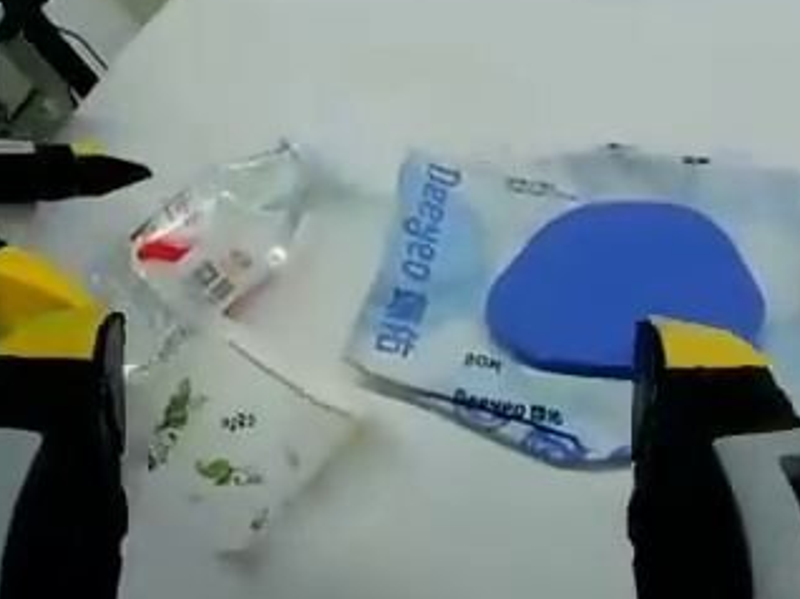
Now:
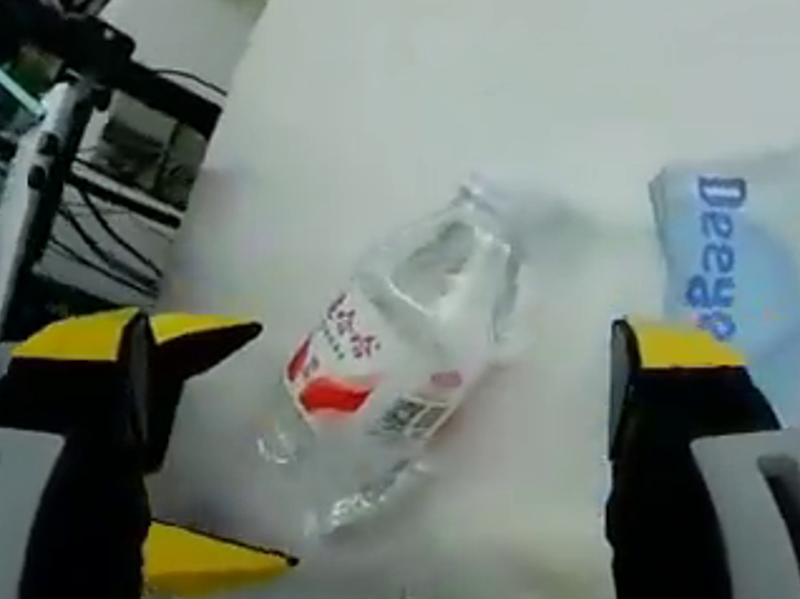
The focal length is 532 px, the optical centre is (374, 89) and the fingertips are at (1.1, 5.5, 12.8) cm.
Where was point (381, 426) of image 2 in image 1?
[189, 279]
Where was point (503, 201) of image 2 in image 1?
[306, 155]
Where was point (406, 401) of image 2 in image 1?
[210, 265]
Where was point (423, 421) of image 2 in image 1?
[218, 289]
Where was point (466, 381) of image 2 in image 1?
[252, 269]
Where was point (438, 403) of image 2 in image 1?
[231, 278]
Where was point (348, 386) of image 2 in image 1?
[175, 244]
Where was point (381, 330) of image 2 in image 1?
[205, 213]
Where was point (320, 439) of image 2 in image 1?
[144, 281]
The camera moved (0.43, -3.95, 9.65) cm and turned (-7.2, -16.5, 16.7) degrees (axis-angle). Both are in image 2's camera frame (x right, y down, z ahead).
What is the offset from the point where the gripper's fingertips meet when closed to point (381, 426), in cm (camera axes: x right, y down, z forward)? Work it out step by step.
Same point in image 1: (189, 279)
Lens distortion: too large to triangulate
Estimated depth ~ 14.5 cm
Right of the camera ~ 0.2 cm
Down from the camera ~ 10.8 cm
From the fingertips = (right, down, depth) - fingertips = (0.2, 10.8, 14.5) - (1.1, 5.5, 12.8) = (-0.9, 5.3, 1.7) cm
Between the fingers? no
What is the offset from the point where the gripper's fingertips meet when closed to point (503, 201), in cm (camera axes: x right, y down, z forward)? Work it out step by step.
Same point in image 1: (306, 155)
Lens distortion: small
Without the rotation = (306, 155) rotated by (7.2, 16.5, -16.7) degrees = (470, 83)
Parallax in y = 83 - 201 = -118 px
Pixels from centre = 83 - 89 = -6 px
Depth = (focal length * move down - pixels from centre * move ahead) / parallax = (532 * (-3.95) - (-6) * 9.65) / (-118) = (-2101.4 - (-57.9)) / (-118) = -2043.5 / (-118) = 17.3 cm
Right of the camera ~ 4.4 cm
Down from the camera ~ 3.8 cm
From the fingertips = (right, down, depth) - fingertips = (4.4, 3.8, 17.3) - (1.1, 5.5, 12.8) = (3.3, -1.7, 4.5) cm
Between the fingers? no
